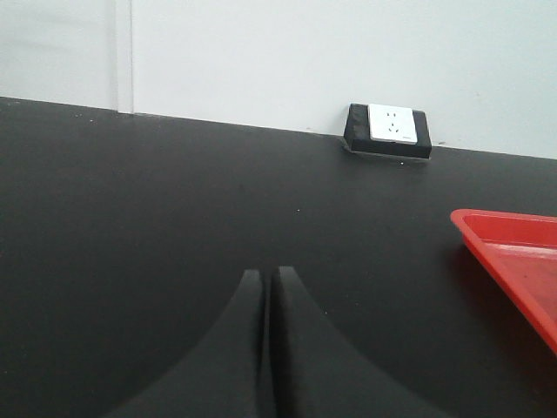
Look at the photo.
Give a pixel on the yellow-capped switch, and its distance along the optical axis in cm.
yellow-capped switch not visible
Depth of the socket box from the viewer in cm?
approximately 80.4 cm
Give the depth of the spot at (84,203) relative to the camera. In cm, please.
approximately 50.5 cm
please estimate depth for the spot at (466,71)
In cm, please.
approximately 83.4 cm
